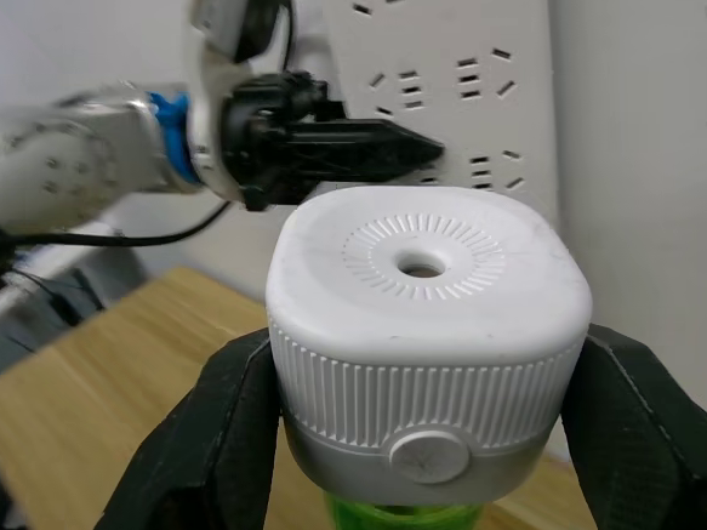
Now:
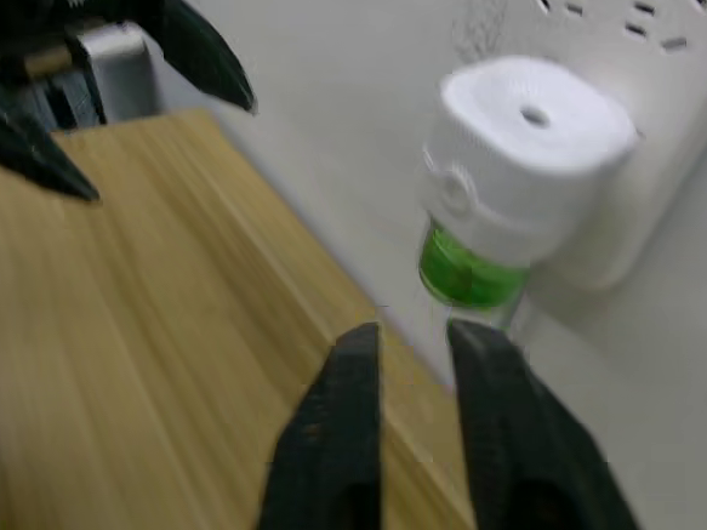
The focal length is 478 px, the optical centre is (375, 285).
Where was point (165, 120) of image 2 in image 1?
[155, 285]
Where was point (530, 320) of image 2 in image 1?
hidden
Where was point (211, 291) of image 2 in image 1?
hidden
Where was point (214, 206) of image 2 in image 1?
[219, 339]
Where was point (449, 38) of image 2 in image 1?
hidden
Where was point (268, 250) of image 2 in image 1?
hidden
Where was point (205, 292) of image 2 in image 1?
hidden
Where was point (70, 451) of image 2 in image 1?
out of view
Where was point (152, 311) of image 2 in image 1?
hidden
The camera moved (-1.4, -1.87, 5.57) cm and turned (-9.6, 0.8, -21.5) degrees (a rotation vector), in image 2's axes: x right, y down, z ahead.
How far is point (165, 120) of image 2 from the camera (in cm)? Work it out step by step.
Match in image 1: (155, 285)
Lens distortion: small
With the camera's turn undone = (155, 285) rotated by (9.6, -0.8, 21.5) degrees = (172, 120)
Parallax in x = 172 - 165 = 7 px, too small to triangulate
Depth by eye ≈ 57.5 cm
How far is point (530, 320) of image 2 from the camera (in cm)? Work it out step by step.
Match in image 1: hidden, so can't triangulate
Depth by eye ≈ 27.0 cm
